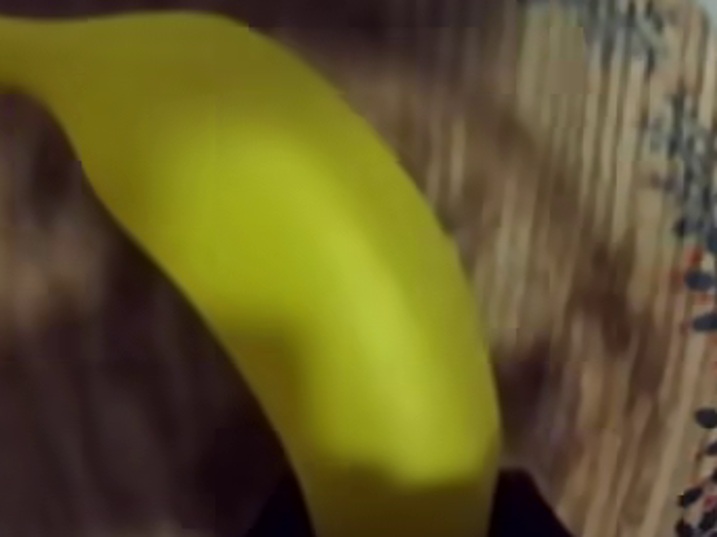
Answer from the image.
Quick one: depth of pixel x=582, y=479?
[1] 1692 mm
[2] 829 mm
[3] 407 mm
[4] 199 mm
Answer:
4
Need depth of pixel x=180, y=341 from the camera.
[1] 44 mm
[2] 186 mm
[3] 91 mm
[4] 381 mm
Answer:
2
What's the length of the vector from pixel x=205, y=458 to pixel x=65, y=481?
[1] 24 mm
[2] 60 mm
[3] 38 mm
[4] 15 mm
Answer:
3
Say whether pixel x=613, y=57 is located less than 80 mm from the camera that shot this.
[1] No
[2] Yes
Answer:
1
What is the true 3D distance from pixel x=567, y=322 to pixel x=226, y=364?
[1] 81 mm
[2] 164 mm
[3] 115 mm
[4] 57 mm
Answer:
1
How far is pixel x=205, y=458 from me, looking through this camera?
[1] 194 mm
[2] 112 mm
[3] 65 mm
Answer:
1
